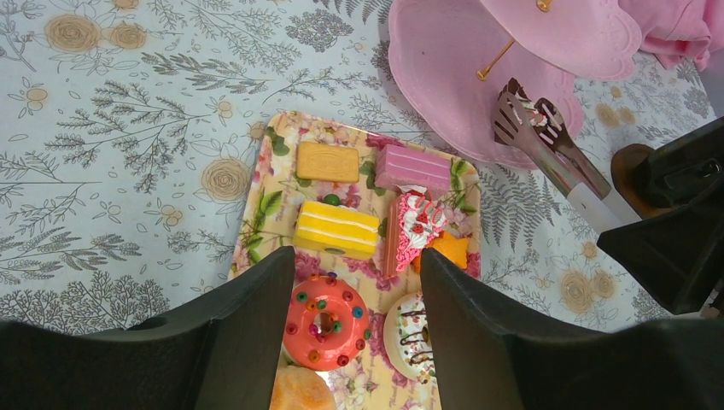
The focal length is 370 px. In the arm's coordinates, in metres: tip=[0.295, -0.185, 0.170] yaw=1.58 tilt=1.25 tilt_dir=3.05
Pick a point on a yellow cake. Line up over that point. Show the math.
Yellow cake: pixel (335, 231)
Going straight down, the gripper lands at: (305, 295)
Error right in the picture ≈ 0.021 m
Error up in the picture ≈ 0.052 m
Picture right, in the arm's axes = (cos(yaw), sin(yaw)) = (cos(1.58), sin(1.58)) = (-0.009, 1.000)
Picture up, in the arm's axes = (-sin(yaw), cos(yaw)) = (-1.000, -0.009)
Move = error right × picture right + error up × picture up = 0.021 × (-0.009, 1.000) + 0.052 × (-1.000, -0.009) = (-0.052, 0.021) m
Goal = tip + move = (0.295, -0.185) + (-0.052, 0.021) = (0.243, -0.164) m
Distance to move = √((-0.052)² + 0.021²) = 0.056 m
Lined up before the move (within 0.02 m)? 0.056 ≥ 0.02, so no
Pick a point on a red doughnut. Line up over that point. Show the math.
Red doughnut: pixel (323, 345)
Going straight down, the gripper lands at: (305, 295)
Error right in the picture ≈ 0.016 m
Error up in the picture ≈ -0.033 m
Picture right, in the arm's axes = (cos(yaw), sin(yaw)) = (cos(1.58), sin(1.58)) = (-0.009, 1.000)
Picture up, in the arm's axes = (-sin(yaw), cos(yaw)) = (-1.000, -0.009)
Move = error right × picture right + error up × picture up = 0.016 × (-0.009, 1.000) + (-0.033) × (-1.000, -0.009) = (0.033, 0.016) m
Goal = tip + move = (0.295, -0.185) + (0.033, 0.016) = (0.328, -0.169) m
Distance to move = √(0.033² + 0.016²) = 0.037 m
Lined up before the move (within 0.02 m)? 0.037 ≥ 0.02, so no
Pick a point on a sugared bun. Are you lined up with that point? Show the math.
Sugared bun: pixel (302, 392)
Going straight down, the gripper lands at: (305, 295)
Error right in the picture ≈ 0.002 m
Error up in the picture ≈ -0.063 m
Picture right, in the arm's axes = (cos(yaw), sin(yaw)) = (cos(1.58), sin(1.58)) = (-0.009, 1.000)
Picture up, in the arm's axes = (-sin(yaw), cos(yaw)) = (-1.000, -0.009)
Move = error right × picture right + error up × picture up = 0.002 × (-0.009, 1.000) + (-0.063) × (-1.000, -0.009) = (0.063, 0.003) m
Goal = tip + move = (0.295, -0.185) + (0.063, 0.003) = (0.358, -0.182) m
Distance to move = √(0.063² + 0.003²) = 0.063 m
Lined up (within 0.02 m)? 0.063 ≥ 0.02, so no
